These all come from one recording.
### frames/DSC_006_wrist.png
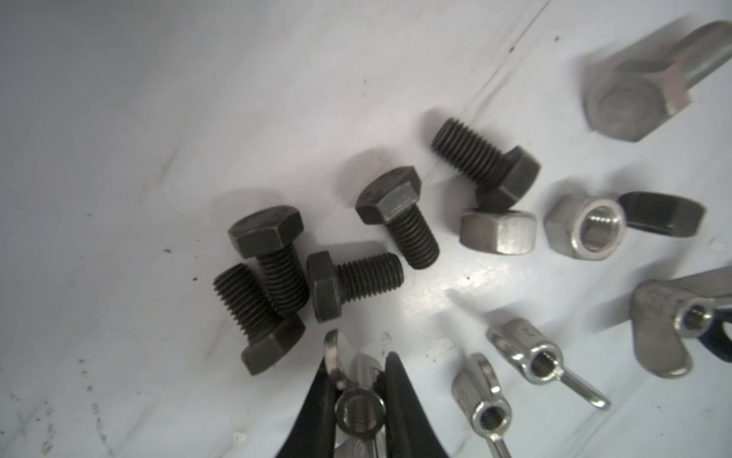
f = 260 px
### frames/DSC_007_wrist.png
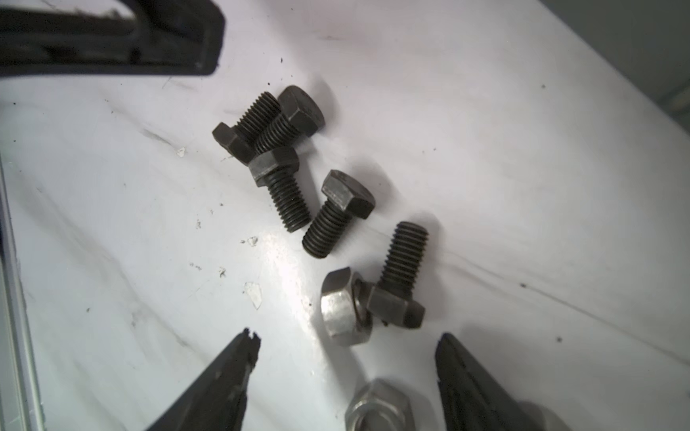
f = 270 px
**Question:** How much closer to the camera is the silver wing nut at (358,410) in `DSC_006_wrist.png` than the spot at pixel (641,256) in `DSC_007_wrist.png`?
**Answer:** 2.1 cm.

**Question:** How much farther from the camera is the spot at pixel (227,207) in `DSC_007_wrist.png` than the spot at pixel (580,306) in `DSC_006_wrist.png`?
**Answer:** 2.8 cm.

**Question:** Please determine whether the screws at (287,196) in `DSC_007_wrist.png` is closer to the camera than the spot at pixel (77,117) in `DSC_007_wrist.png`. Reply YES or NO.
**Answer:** YES.

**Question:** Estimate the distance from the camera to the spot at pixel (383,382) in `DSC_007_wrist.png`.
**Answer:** 11.3 cm.

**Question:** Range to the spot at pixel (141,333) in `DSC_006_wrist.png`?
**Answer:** 10.1 cm.

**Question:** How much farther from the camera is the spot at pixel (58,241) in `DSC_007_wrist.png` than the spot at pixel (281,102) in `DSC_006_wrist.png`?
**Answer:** 10.1 cm.

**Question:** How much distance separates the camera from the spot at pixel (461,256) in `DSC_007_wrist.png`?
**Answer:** 10.6 cm.

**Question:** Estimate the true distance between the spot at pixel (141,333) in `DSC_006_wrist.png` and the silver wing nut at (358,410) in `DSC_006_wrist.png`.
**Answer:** 9.3 cm.

